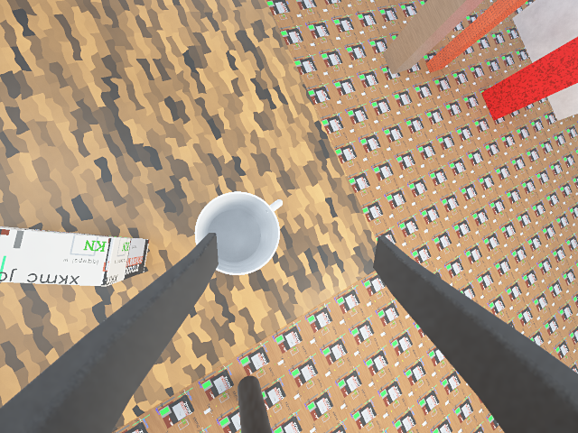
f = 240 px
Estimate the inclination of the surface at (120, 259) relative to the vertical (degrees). 0 degrees
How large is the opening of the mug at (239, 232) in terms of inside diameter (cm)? 9.3 cm
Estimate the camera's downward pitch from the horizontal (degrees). 74 degrees
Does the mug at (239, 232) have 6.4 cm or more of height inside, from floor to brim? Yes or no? yes
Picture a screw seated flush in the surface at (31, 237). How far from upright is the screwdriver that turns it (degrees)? 0 degrees
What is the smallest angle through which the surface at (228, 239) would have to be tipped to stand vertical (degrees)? 90 degrees
